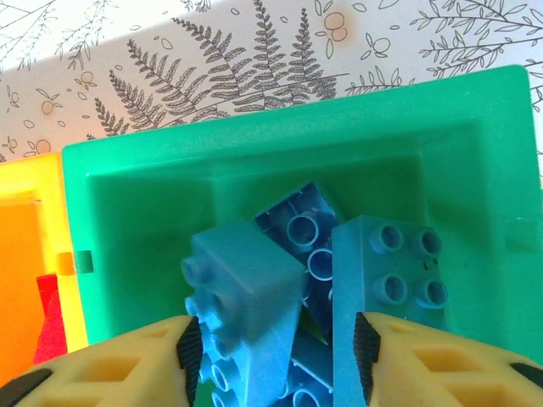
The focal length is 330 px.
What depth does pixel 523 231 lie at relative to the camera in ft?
0.238

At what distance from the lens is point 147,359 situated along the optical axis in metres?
0.066

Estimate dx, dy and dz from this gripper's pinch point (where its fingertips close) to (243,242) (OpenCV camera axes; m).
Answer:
(-0.012, -0.022, 0.022)

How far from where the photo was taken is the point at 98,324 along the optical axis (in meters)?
0.098

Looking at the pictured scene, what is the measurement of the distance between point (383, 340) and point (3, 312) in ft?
0.638

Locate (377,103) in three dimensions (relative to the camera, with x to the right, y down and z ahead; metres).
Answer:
(0.024, -0.023, 0.077)

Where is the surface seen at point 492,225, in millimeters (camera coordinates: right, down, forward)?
(51, 5, 76)

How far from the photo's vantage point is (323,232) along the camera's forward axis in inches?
4.94

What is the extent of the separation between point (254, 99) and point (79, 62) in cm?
11.1

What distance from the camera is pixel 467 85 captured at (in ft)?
0.240

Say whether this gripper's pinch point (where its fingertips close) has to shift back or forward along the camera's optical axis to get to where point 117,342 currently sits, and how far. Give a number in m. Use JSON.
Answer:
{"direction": "back", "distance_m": 0.020}

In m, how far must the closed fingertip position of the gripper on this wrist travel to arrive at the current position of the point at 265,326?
0.013

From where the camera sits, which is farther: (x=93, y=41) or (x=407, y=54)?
(x=93, y=41)

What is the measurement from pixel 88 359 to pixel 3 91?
0.218 metres

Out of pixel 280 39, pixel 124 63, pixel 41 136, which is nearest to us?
pixel 280 39

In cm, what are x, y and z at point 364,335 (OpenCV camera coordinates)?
(2.3, 3.4, 8.5)

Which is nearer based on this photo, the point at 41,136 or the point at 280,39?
the point at 280,39

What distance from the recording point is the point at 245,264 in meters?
0.108

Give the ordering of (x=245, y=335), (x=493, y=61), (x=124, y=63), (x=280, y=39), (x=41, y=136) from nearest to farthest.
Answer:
(x=245, y=335) < (x=493, y=61) < (x=280, y=39) < (x=124, y=63) < (x=41, y=136)

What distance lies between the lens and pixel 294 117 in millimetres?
81

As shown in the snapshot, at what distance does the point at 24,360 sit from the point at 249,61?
7.86 inches

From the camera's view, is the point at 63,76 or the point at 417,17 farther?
the point at 63,76

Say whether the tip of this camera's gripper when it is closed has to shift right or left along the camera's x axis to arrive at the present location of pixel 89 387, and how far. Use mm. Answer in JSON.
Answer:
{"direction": "left", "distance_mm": 33}

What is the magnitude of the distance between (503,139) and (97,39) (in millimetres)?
202

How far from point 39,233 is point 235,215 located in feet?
0.414

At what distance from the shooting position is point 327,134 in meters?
0.080

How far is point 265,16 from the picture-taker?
0.515ft
